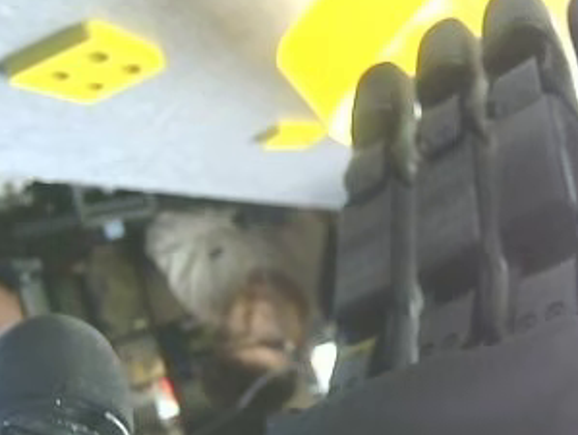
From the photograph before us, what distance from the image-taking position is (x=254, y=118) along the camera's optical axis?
39.7cm

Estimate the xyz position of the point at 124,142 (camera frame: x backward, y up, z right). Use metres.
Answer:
(-0.375, 0.040, -0.086)

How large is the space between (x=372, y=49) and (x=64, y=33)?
0.380 ft

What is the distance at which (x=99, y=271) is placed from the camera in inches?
57.74

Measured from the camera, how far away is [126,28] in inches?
10.48

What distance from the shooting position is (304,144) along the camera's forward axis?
46.6 centimetres

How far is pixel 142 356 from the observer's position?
4.914 ft

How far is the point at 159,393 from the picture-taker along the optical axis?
1511 millimetres

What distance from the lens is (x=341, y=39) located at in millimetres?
219

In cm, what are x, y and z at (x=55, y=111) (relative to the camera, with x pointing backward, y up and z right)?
(-31.7, 4.7, -10.1)

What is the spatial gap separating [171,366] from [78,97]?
4.221 ft

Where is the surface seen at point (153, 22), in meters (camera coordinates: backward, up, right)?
(-0.267, 0.075, -0.050)

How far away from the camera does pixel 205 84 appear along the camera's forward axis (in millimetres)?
332

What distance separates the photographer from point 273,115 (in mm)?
399
